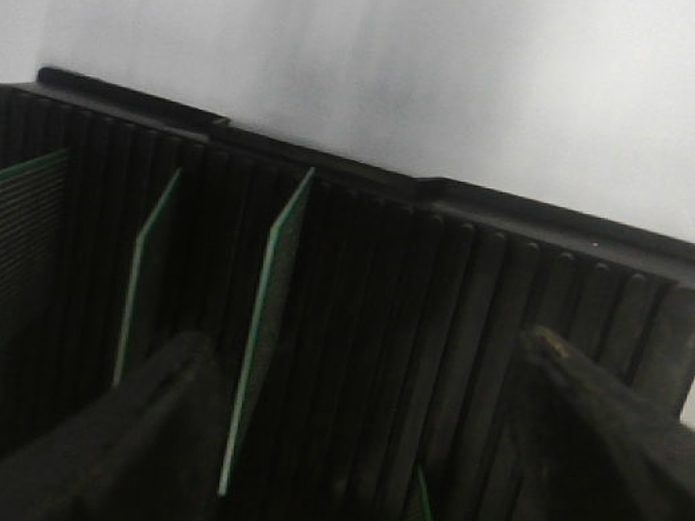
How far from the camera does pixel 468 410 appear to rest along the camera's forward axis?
19.7 cm

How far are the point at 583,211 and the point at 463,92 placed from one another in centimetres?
5.5

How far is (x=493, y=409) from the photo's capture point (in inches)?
7.62

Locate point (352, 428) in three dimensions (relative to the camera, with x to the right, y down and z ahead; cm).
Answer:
(0.1, 5.2, 20.9)

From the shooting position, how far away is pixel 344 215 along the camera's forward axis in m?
0.201

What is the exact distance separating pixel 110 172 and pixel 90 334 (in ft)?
0.193

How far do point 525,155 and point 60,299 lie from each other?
0.170m

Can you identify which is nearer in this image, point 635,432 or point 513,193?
point 635,432

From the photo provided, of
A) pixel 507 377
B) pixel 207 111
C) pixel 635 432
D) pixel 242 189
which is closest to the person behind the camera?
pixel 635 432

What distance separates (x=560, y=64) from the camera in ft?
0.681

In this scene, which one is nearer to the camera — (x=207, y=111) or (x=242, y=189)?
(x=242, y=189)

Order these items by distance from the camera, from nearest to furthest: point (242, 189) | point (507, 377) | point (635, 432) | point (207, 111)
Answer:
1. point (635, 432)
2. point (507, 377)
3. point (242, 189)
4. point (207, 111)

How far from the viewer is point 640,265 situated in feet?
0.587

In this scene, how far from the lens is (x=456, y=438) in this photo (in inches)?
7.84

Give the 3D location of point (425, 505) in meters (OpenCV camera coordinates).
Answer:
(0.022, 0.069, 0.190)

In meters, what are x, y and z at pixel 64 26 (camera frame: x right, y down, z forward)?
(-0.115, -0.095, 0.267)

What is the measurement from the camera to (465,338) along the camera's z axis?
0.631 ft

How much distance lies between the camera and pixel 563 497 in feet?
0.309

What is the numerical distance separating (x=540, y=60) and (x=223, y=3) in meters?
0.118

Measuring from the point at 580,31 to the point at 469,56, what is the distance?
0.035 metres

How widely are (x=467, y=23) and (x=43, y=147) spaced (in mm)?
153

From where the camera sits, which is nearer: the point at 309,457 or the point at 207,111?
the point at 309,457

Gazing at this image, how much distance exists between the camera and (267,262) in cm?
15.4
